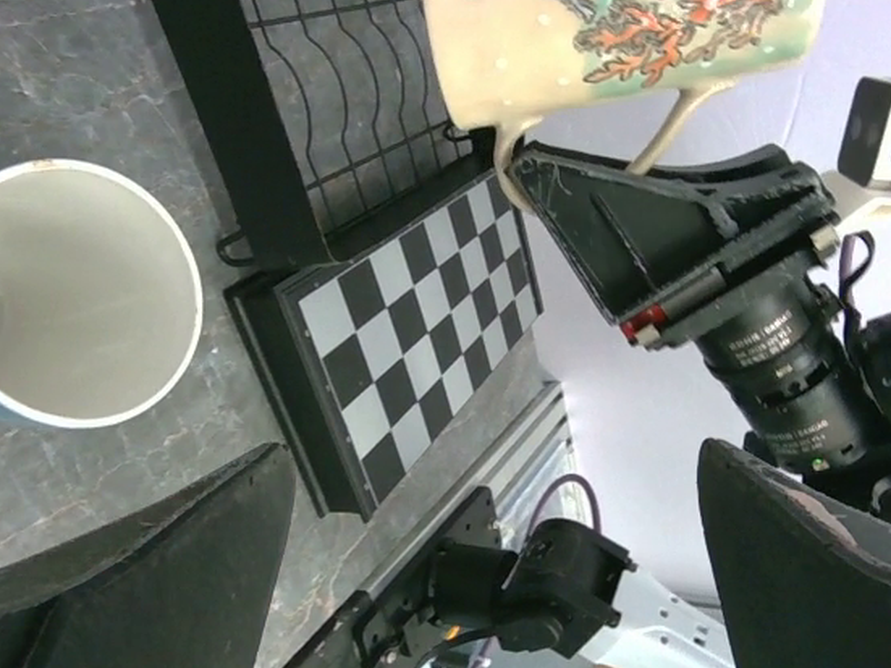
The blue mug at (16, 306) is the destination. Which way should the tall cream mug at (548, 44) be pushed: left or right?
left

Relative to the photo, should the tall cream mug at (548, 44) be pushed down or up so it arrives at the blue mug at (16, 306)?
down

